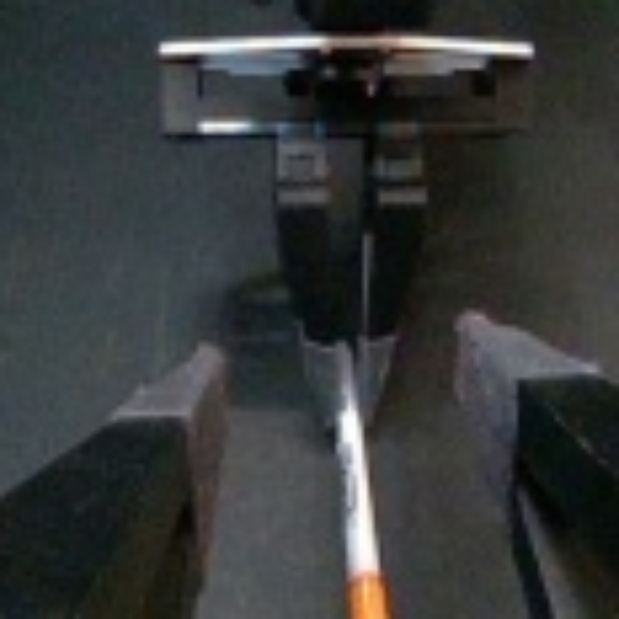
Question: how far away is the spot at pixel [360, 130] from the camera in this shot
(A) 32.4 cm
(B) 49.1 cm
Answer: A

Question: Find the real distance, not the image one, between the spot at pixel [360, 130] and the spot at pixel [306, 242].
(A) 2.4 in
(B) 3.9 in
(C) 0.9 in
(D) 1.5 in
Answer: D

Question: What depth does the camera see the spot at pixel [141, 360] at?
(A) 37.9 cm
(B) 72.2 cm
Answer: A

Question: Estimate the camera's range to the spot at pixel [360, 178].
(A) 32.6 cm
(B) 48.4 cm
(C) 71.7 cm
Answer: A

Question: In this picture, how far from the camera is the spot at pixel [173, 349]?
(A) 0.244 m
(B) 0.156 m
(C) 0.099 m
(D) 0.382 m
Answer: D

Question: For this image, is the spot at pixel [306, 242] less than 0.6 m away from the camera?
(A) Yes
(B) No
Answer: A

